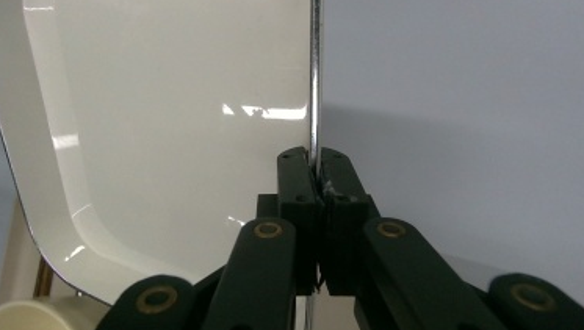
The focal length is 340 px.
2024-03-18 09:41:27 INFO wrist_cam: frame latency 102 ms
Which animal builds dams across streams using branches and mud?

The beaver

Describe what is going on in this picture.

A gripper is closed around the thin metallic edge of a glossy, pale tray-like object with rounded corners. Part of a cream, rounded object shows at the bottom left, and a plain bluish-grey surface fills the right side.

How far away from the viewer does the plate at (162,135) sit? In inches, please. Tell me briefly.

Roughly 5 inches.

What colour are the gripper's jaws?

The gripper's jaws are black.

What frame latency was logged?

102 ms

Which object has the greater depth, the point at (68,321) or the point at (124,25)? Answer in a sentence.

I think the point at (68,321).

If I drew a straight line from the plate at (162,135) to the point at (68,321), how long would it be? In inches, please. Tell me briefly.

Around 5 inches.

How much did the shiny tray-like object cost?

Can't tell from the photo.

